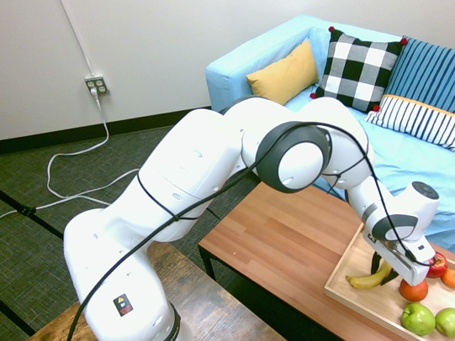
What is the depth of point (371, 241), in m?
0.957
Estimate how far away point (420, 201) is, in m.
0.748
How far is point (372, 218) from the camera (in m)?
0.761
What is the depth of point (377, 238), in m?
0.767
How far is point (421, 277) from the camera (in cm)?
82.7
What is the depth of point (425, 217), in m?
0.770
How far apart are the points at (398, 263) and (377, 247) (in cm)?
7.6
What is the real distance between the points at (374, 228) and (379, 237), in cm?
2.4
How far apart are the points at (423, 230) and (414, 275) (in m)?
0.122
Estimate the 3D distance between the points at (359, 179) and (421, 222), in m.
0.278
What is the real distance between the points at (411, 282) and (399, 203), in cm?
23.9
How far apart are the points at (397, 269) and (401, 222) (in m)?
0.213
